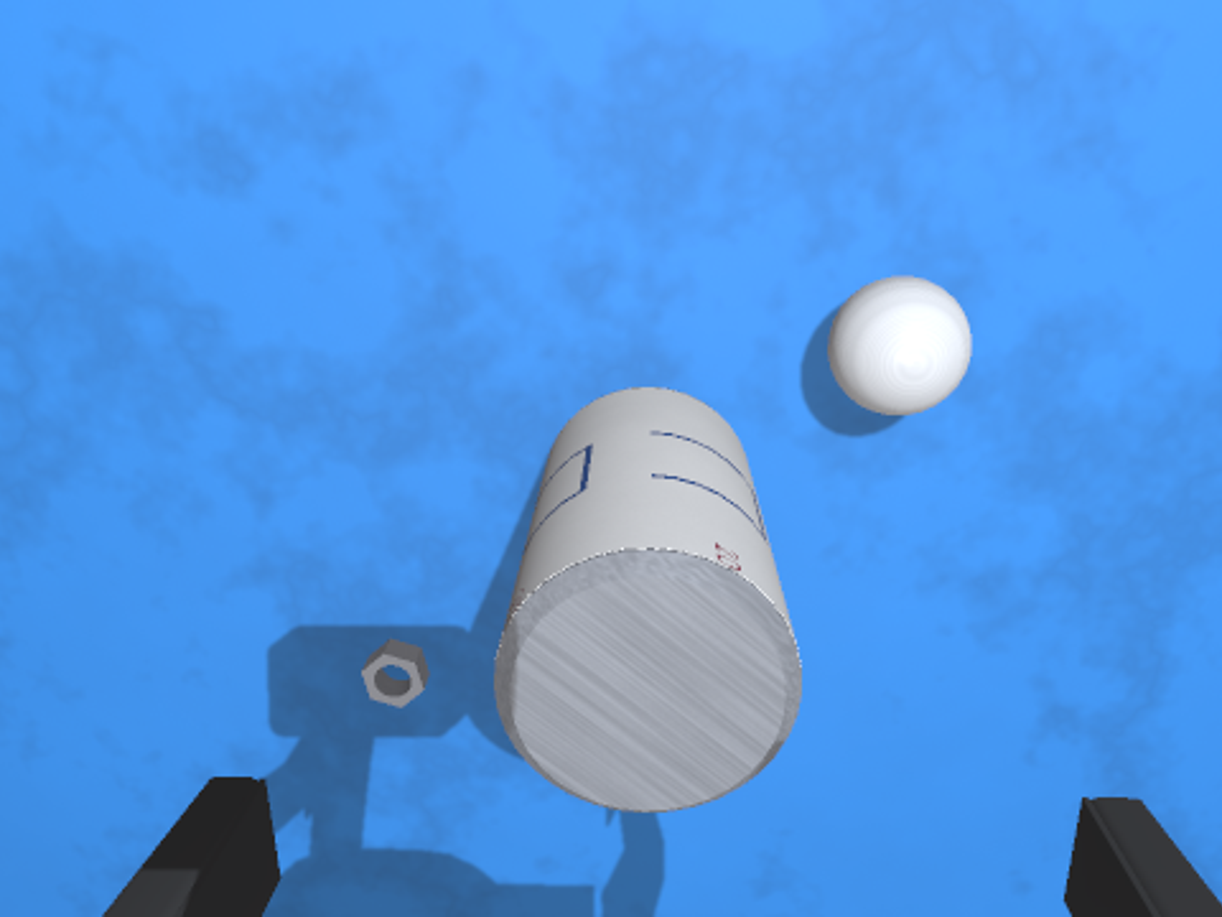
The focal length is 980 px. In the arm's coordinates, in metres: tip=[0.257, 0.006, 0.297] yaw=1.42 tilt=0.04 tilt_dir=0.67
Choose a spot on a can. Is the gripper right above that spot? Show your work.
Can: pixel (647, 612)
Going straight down, the gripper lands at: (653, 362)
Gap right in the picture ≈ -0.002 m
Gap up in the picture ≈ -0.020 m
Picture right, in the arm's axes = (cos(yaw), sin(yaw)) = (cos(1.42), sin(1.42)) = (0.150, 0.989)
Picture up, in the arm's axes = (-sin(yaw), cos(yaw)) = (-0.989, 0.150)
Move = gap right * picture right + gap up * picture up = -0.002 * (0.150, 0.989) + (-0.020) * (-0.989, 0.150) = (0.019, -0.005) m
Target = tip + move = (0.257, 0.006) + (0.019, -0.005) = (0.276, 0.001) m
Length of the move = sqrt(0.019^2 + (-0.005)^2) = 0.01965 m
Lined up (within 0.02 m)? 0.01965 < 0.02, so yes
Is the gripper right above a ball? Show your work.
Ball: pixel (899, 345)
Going straight down, the gripper lands at: (653, 362)
Gap right in the picture ≈ 0.065 m
Gap up in the picture ≈ 0.015 m
Picture right, in the arm's axes = (cos(yaw), sin(yaw)) = (cos(1.42), sin(1.42)) = (0.150, 0.989)
Picture up, in the arm's axes = (-sin(yaw), cos(yaw)) = (-0.989, 0.150)
Move = gap right * picture right + gap up * picture up = 0.065 * (0.150, 0.989) + 0.015 * (-0.989, 0.150) = (-0.005, 0.067) m
Target = tip + move = (0.257, 0.006) + (-0.005, 0.067) = (0.252, 0.073) m
Length of the move = sqrt((-0.005)^2 + 0.067^2) = 0.067 m
Lined up (within 0.02 m)? 0.067 >= 0.02, so no
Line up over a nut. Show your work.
Nut: pixel (390, 686)
Going straight down, the gripper lands at: (653, 362)
Gap right in the picture ≈ -0.093 m
Gap up in the picture ≈ -0.116 m
Picture right, in the arm's axes = (cos(yaw), sin(yaw)) = (cos(1.42), sin(1.42)) = (0.150, 0.989)
Picture up, in the arm's axes = (-sin(yaw), cos(yaw)) = (-0.989, 0.150)
Move = gap right * picture right + gap up * picture up = -0.093 * (0.150, 0.989) + (-0.116) * (-0.989, 0.150) = (0.101, -0.109) m
Target = tip + move = (0.257, 0.006) + (0.101, -0.109) = (0.358, -0.103) m
Length of the move = sqrt(0.101^2 + (-0.109)^2) = 0.149 m
Lined up already (within 0.02 m)? 0.149 >= 0.02, so no
